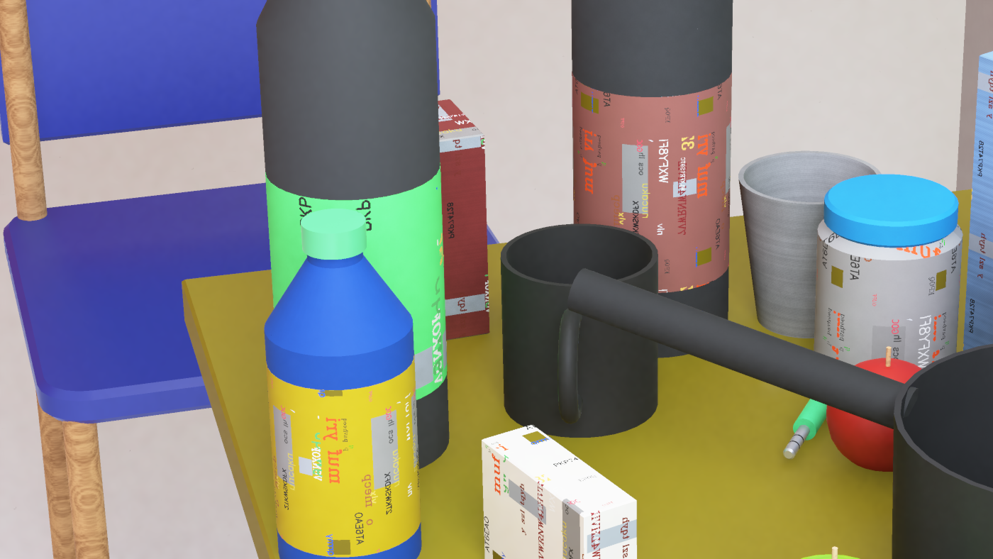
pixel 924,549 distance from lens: 1.2 meters
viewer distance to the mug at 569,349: 1.3 meters
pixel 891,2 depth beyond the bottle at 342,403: 3.3 meters
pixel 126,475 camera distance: 3.0 meters
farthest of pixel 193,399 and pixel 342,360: pixel 193,399
